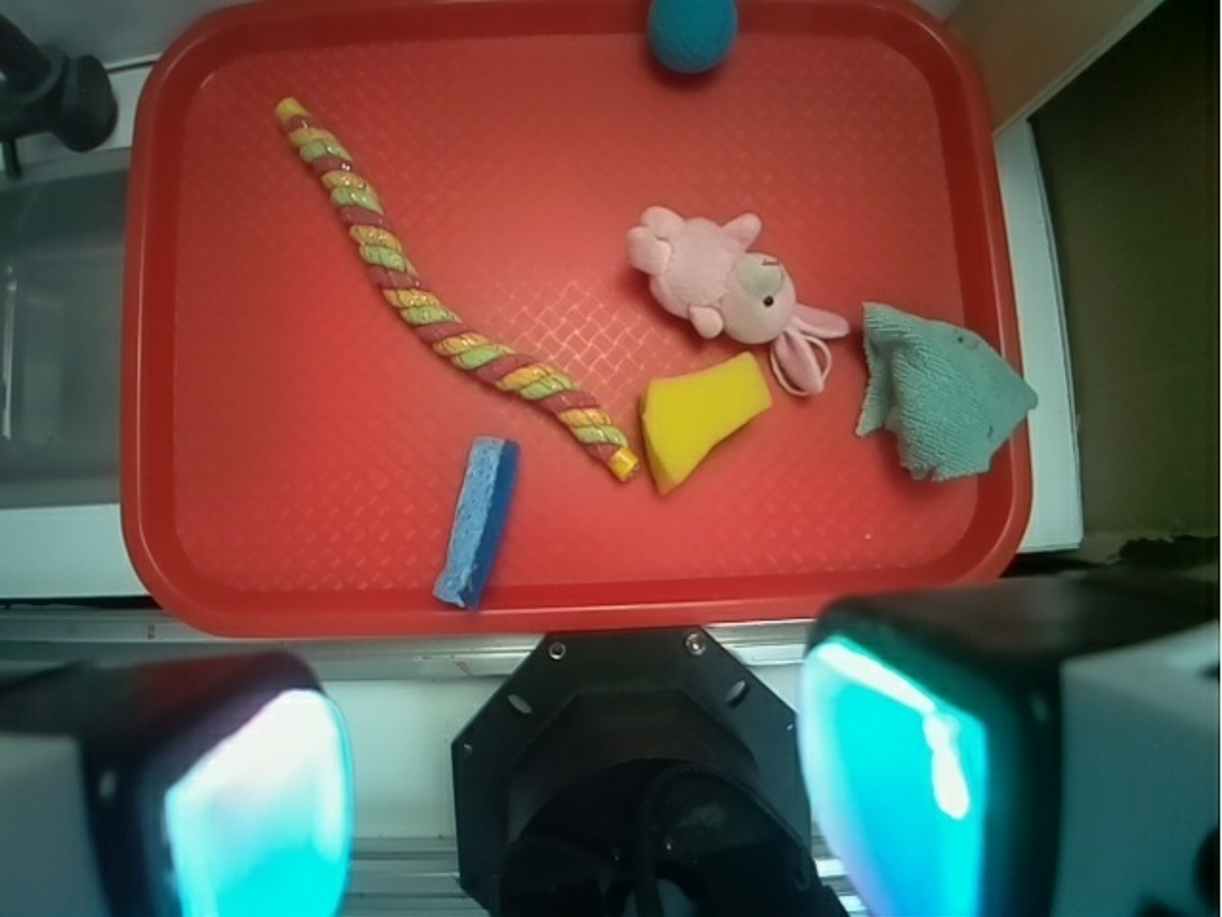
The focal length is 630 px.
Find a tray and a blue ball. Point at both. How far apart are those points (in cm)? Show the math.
Tray: pixel (298, 434), depth ≈ 28.3 cm
Blue ball: pixel (694, 33), depth ≈ 26.8 cm
Offset in the image plane ≈ 25.1 cm
Depth offset = 28.3 − 26.8 = 1.5 cm
Straight-line distance = √(offset in the image plane² + depth offset²) = √(25.1² + 1.5²) = 25.1 cm
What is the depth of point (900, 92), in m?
0.30
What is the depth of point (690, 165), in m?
0.30
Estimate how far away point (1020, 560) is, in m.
0.30
